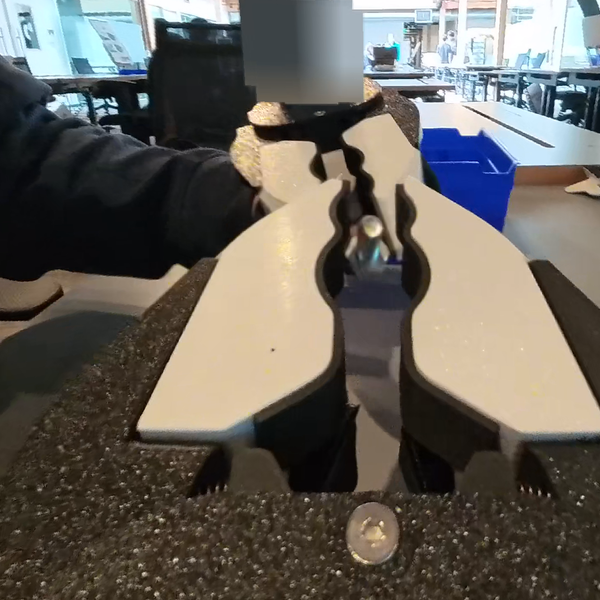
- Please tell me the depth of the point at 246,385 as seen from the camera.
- 7.4 cm.
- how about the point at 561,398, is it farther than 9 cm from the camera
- Nope.
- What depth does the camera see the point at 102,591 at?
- 5.4 cm.
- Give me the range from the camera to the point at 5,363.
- 34.7 cm.
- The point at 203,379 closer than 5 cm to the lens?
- Nope.
